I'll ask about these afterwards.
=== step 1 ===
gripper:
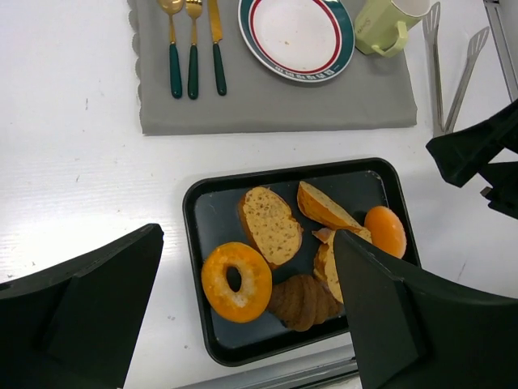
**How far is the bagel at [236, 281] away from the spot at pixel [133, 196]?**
Approximately 178 millimeters.

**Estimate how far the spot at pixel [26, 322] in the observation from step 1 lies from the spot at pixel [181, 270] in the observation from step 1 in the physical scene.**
Approximately 366 millimeters.

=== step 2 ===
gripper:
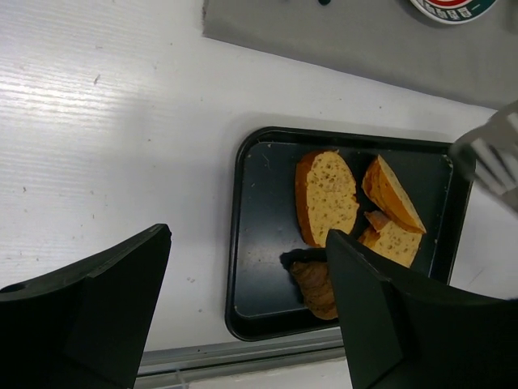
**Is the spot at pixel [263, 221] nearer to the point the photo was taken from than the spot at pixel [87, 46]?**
No.

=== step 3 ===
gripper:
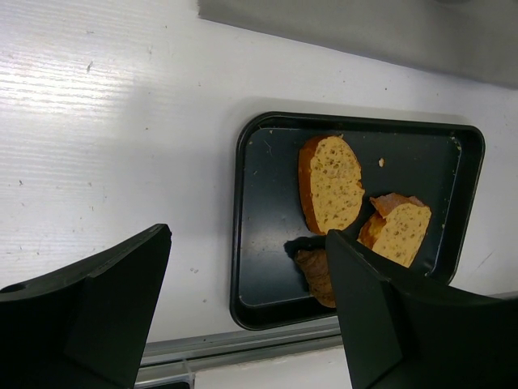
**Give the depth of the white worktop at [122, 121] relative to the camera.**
Approximately 277 millimeters.

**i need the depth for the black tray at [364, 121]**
Approximately 343 millimeters.

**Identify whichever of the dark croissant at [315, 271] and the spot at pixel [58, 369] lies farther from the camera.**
The dark croissant at [315, 271].

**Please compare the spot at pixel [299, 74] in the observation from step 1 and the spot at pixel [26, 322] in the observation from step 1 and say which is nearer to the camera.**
The spot at pixel [26, 322] in the observation from step 1.

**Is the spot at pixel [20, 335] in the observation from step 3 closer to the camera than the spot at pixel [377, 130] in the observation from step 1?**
Yes.

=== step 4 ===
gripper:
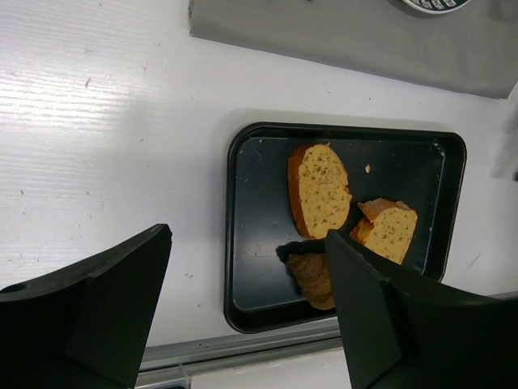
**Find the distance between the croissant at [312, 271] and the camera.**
Approximately 370 millimeters.

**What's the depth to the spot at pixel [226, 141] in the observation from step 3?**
Approximately 315 millimeters.

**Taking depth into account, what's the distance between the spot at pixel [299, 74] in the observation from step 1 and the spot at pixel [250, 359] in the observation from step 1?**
Approximately 414 millimeters.

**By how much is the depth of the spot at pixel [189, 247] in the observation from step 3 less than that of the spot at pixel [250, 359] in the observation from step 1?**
68 millimeters.

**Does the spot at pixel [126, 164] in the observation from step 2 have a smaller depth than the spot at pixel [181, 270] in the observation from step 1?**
Yes.

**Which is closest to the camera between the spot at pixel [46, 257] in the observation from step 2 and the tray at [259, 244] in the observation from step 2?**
The spot at pixel [46, 257] in the observation from step 2.

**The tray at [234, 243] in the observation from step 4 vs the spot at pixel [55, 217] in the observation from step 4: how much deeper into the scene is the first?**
Approximately 73 millimeters.

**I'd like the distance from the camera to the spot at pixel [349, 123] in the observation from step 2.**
Approximately 368 millimeters.

